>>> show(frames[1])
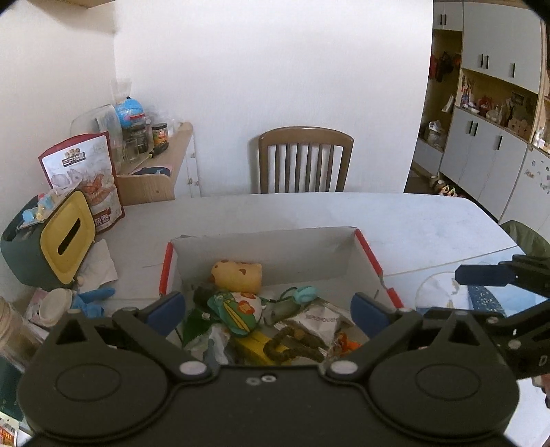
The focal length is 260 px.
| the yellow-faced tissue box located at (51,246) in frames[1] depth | 317 mm |
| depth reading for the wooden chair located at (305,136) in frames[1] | 1096 mm |
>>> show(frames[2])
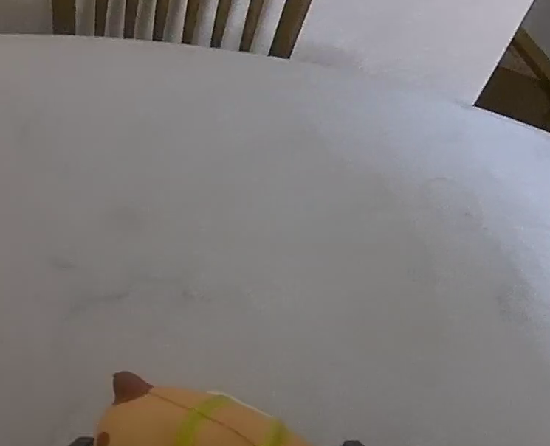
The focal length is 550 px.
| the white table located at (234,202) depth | 297 mm |
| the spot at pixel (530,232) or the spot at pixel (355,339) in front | the spot at pixel (355,339) |
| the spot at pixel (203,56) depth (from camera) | 381 mm |
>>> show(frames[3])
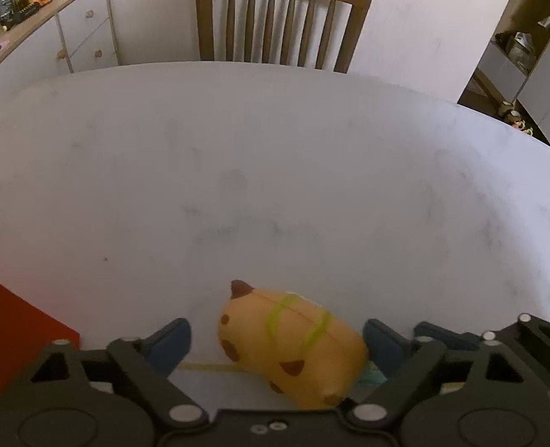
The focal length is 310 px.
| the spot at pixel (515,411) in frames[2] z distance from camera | 259 mm |
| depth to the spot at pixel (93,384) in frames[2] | 211 mm |
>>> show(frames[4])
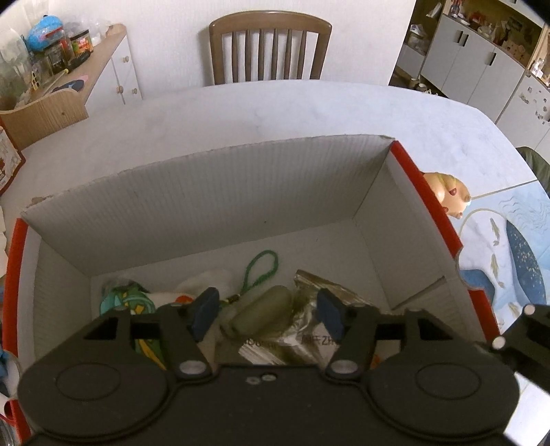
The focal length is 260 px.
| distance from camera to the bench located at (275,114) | 339 mm |
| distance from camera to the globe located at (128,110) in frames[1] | 854 mm |
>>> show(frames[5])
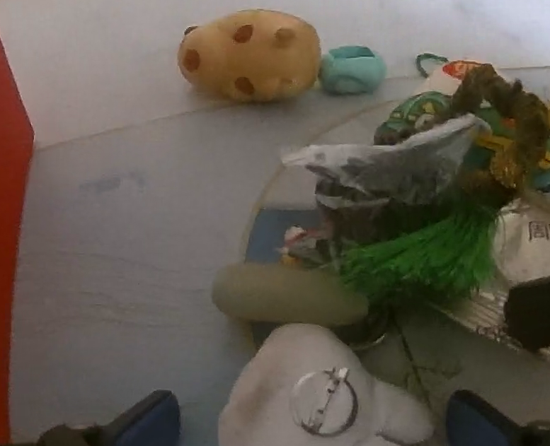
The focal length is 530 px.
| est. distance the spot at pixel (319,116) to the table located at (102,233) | 123 mm |
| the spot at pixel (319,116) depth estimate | 268 mm |
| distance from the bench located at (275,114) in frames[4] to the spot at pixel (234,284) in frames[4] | 251 mm |
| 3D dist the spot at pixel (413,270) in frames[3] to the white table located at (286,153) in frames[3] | 132 mm |
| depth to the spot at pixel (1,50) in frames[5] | 229 mm |
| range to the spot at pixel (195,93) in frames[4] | 359 mm |
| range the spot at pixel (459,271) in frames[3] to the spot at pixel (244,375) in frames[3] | 171 mm |
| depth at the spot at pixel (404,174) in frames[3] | 251 mm |
